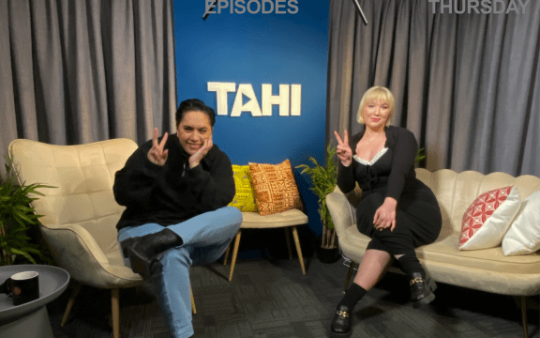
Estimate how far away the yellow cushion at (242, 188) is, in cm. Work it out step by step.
Edges: (243, 165), (243, 212)
True size ≈ 35.9 cm
Size in the image = 212 − 165 = 47 px
Focal length ≈ 340 px
Distance = focal length × true size / size in the image = 340 × 35.9 / 47 = 259.7 cm
